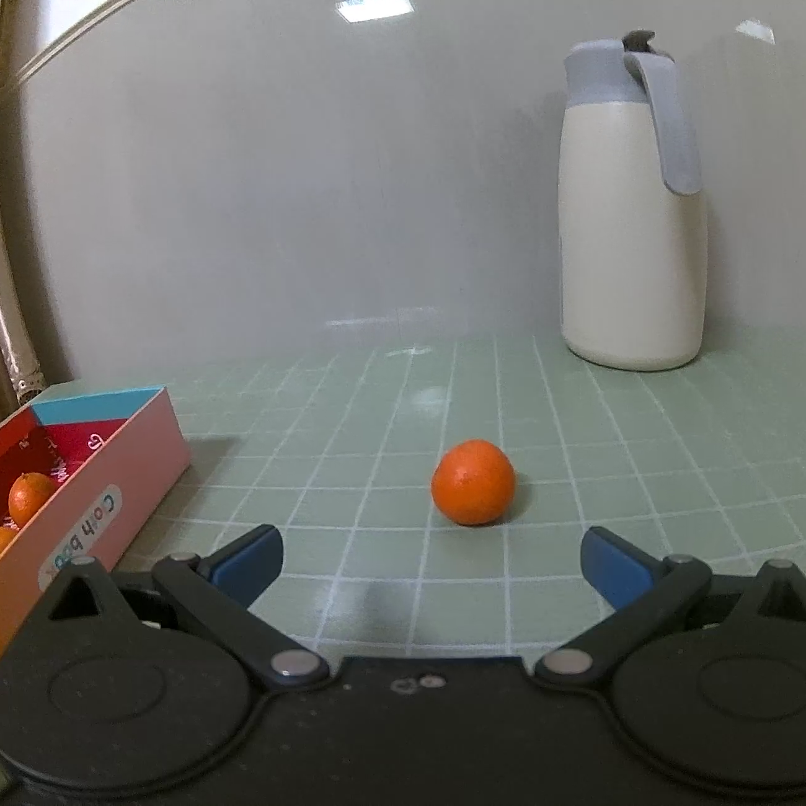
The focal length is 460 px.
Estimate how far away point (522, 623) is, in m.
0.158
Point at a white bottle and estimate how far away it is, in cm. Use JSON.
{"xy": [632, 214], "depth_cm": 27.6}
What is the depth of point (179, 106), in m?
0.380
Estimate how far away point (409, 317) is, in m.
0.472
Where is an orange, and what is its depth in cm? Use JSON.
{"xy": [473, 482], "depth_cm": 19.6}
